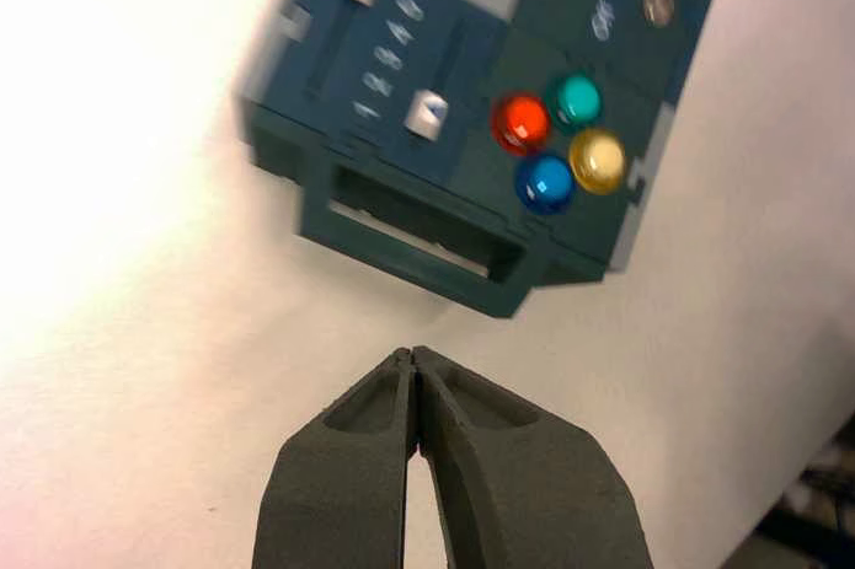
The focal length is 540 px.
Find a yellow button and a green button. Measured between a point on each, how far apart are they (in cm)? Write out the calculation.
Yellow button: at (594, 154), depth ≈ 27.8 cm
Green button: at (576, 95), depth ≈ 27.7 cm
Gap across the image ≈ 3.2 cm
Depth gap = 27.8 - 27.7 = 0.1 cm
Distance = √(gap across the image² + depth gap²) = √(3.2² + 0.1²) = 3.2 cm
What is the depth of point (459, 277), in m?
0.269
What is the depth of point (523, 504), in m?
0.070
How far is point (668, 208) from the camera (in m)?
0.390
